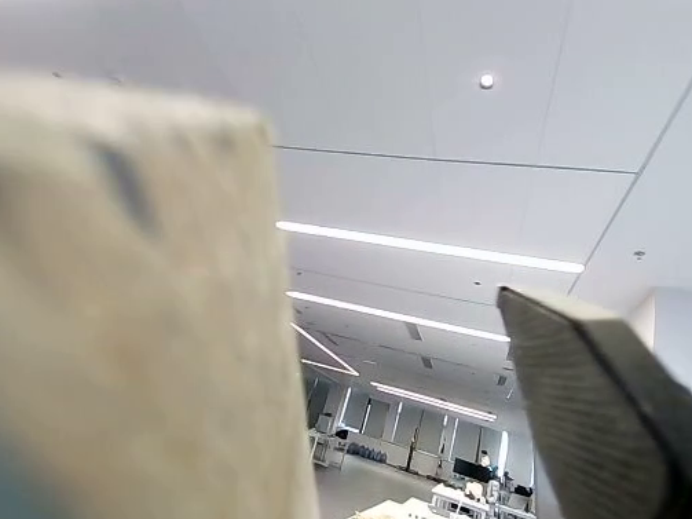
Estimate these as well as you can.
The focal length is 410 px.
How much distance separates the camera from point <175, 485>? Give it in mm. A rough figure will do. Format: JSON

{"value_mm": 69}

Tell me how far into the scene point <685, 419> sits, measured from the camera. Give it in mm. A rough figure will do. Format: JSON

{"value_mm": 51}

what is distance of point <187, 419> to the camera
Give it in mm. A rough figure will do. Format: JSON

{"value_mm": 74}

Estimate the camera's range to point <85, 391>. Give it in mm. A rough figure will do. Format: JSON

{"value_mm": 61}

